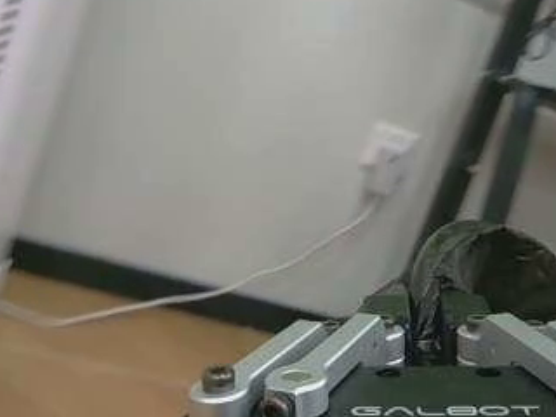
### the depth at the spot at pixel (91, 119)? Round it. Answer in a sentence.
The camera sees the spot at pixel (91, 119) at a depth of 117 cm.

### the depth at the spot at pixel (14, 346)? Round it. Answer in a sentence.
The camera sees the spot at pixel (14, 346) at a depth of 101 cm.

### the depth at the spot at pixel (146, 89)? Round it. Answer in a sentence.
The camera sees the spot at pixel (146, 89) at a depth of 116 cm.

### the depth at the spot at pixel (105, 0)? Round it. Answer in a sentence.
The camera sees the spot at pixel (105, 0) at a depth of 111 cm.

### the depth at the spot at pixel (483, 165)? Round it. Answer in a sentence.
The camera sees the spot at pixel (483, 165) at a depth of 125 cm.

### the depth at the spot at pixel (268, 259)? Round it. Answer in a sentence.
The camera sees the spot at pixel (268, 259) at a depth of 127 cm.

